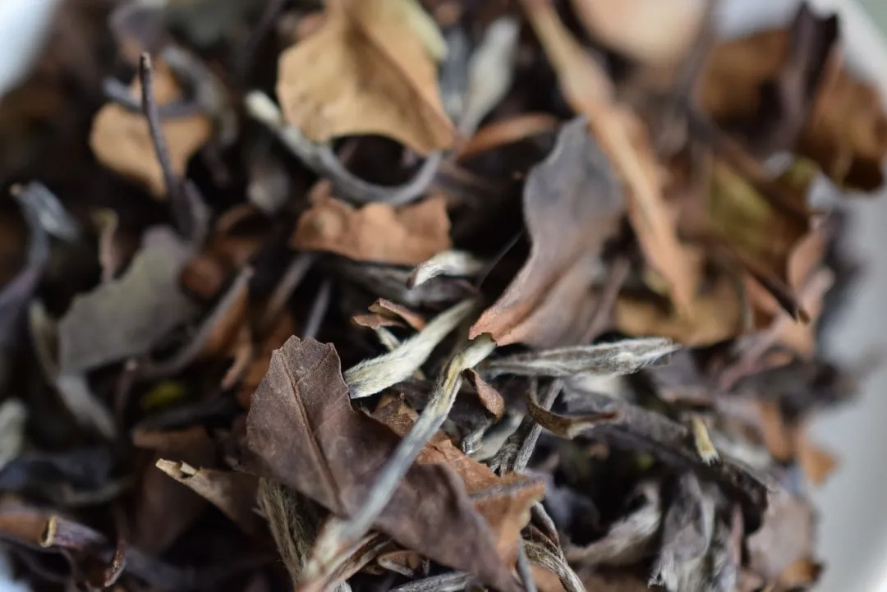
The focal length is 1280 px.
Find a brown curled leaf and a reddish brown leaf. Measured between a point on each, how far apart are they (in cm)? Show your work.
Brown curled leaf: pixel (375, 231), depth ≈ 13.3 cm
Reddish brown leaf: pixel (475, 479), depth ≈ 11.7 cm
Gap across the image ≈ 2.5 cm
Depth gap = 13.3 - 11.7 = 1.6 cm
Total distance = sqrt(gap across the image^2 + depth gap^2) = sqrt(2.5^2 + 1.6^2) = 3.0 cm
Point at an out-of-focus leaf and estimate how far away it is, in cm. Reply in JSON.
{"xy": [651, 442], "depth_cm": 13.2}
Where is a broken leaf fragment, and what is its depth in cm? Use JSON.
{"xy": [560, 246], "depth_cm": 13.3}
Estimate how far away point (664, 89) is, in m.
0.158
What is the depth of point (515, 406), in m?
0.127
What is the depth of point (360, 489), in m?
0.112
